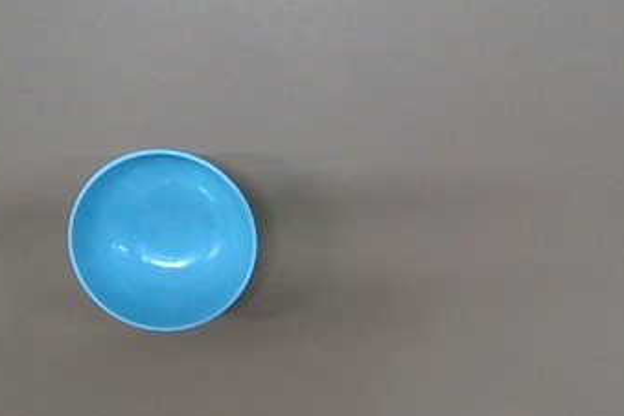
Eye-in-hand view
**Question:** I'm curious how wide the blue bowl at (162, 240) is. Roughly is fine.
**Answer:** around 14 cm

